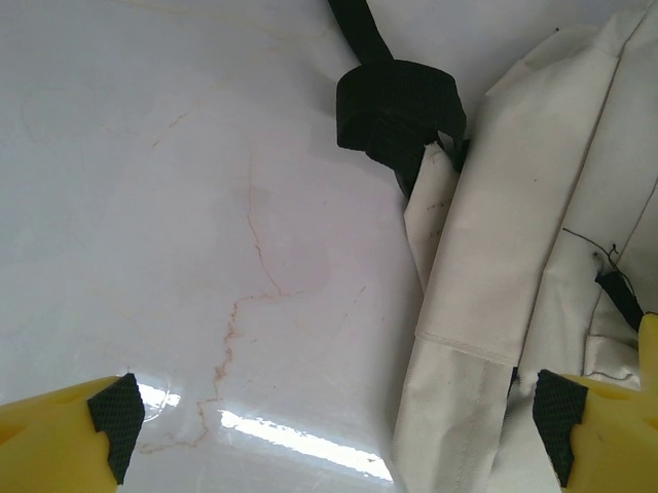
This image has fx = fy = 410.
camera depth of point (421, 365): 22.1 centimetres
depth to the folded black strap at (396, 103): 17.4 centimetres
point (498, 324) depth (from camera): 21.2 centimetres
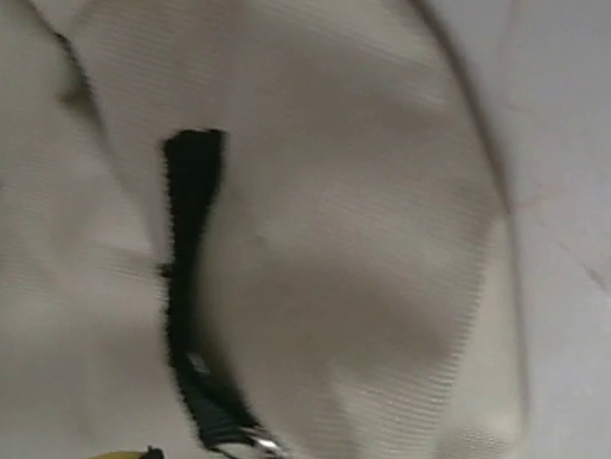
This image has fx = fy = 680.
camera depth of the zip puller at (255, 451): 10.2 centimetres
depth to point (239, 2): 9.4 centimetres
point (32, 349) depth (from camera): 14.0 centimetres
